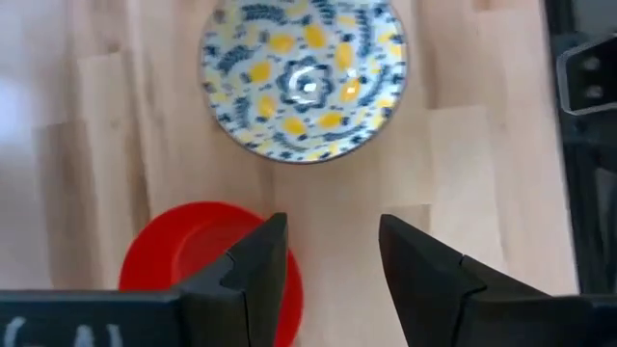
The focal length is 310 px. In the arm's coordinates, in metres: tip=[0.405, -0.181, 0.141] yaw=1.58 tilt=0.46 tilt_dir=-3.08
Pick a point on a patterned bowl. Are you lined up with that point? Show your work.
Patterned bowl: pixel (305, 66)
Going straight down, the gripper lands at: (329, 219)
Gap right in the picture: about -0.017 m
Gap up in the picture: about 0.112 m
Picture right, in the arm's axes = (cos(yaw), sin(yaw)) = (cos(1.58), sin(1.58)) = (-0.009, 1.000)
Picture up, in the arm's axes = (-sin(yaw), cos(yaw)) = (-1.000, -0.009)
Move = gap right * picture right + gap up * picture up = -0.017 * (-0.009, 1.000) + 0.112 * (-1.000, -0.009) = (-0.112, -0.018) m
Goal = tip + move = (0.405, -0.181) + (-0.112, -0.018) = (0.293, -0.199) m
Distance to move = sqrt((-0.112)^2 + (-0.018)^2) = 0.113 m
Lined up (within 0.02 m)? 0.113 >= 0.02, so no
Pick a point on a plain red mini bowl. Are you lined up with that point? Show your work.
Plain red mini bowl: pixel (189, 235)
Going straight down, the gripper lands at: (329, 219)
Gap right in the picture: about -0.110 m
Gap up in the picture: about -0.012 m
Picture right, in the arm's axes = (cos(yaw), sin(yaw)) = (cos(1.58), sin(1.58)) = (-0.009, 1.000)
Picture up, in the arm's axes = (-sin(yaw), cos(yaw)) = (-1.000, -0.009)
Move = gap right * picture right + gap up * picture up = -0.110 * (-0.009, 1.000) + (-0.012) * (-1.000, -0.009) = (0.013, -0.110) m
Goal = tip + move = (0.405, -0.181) + (0.013, -0.110) = (0.418, -0.291) m
Distance to move = sqrt(0.013^2 + (-0.110)^2) = 0.111 m
Lined up (within 0.02 m)? 0.111 >= 0.02, so no
